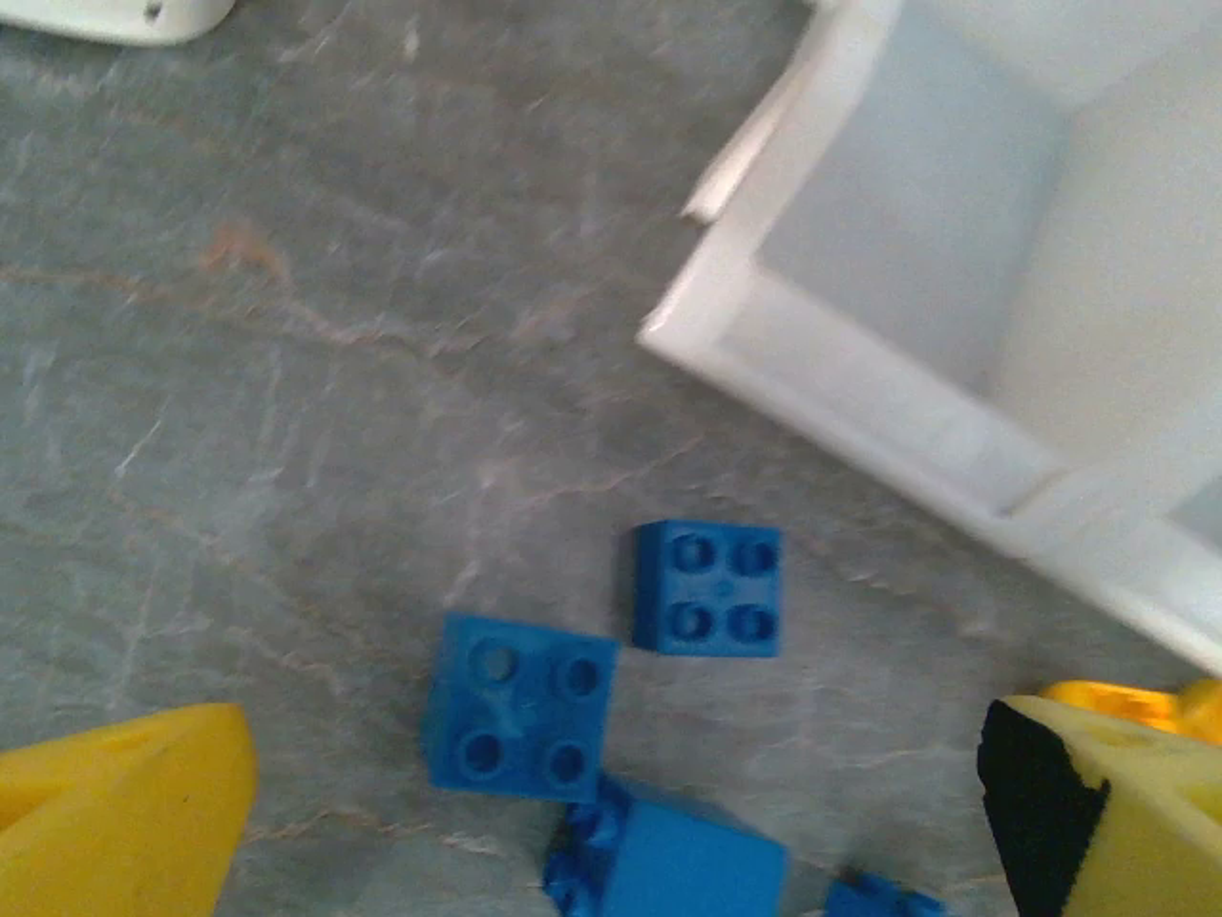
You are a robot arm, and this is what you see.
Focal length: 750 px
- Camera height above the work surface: 18.6 centimetres
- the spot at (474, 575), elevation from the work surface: 0.0 centimetres
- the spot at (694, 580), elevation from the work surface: 2.0 centimetres
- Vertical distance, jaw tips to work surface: 9.3 centimetres
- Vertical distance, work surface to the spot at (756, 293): 4.3 centimetres
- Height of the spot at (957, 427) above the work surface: 4.2 centimetres
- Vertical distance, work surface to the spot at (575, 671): 3.8 centimetres
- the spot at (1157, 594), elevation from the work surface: 3.7 centimetres
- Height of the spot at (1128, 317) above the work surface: 5.0 centimetres
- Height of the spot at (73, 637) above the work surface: 0.0 centimetres
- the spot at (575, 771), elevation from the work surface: 4.0 centimetres
